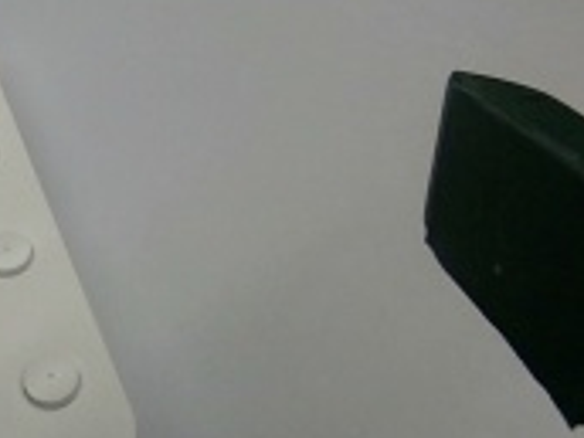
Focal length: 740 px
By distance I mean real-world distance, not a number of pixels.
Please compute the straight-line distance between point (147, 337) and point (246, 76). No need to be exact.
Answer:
131 millimeters
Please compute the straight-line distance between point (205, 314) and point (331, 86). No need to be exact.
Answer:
123 millimeters
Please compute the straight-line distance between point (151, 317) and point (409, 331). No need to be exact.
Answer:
83 millimeters
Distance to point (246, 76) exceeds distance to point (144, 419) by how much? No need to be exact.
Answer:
97 millimeters
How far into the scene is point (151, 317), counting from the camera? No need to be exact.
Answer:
239 millimeters
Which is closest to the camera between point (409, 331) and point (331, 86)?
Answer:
Point (409, 331)
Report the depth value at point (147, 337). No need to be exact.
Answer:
234 millimeters
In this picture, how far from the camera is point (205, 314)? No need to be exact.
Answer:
243 millimeters
